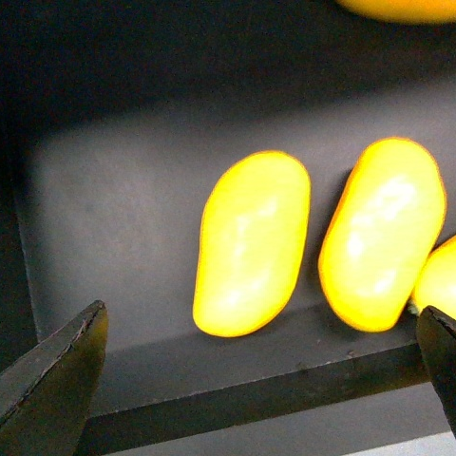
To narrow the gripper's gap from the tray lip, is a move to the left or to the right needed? Right
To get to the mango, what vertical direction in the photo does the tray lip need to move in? Up
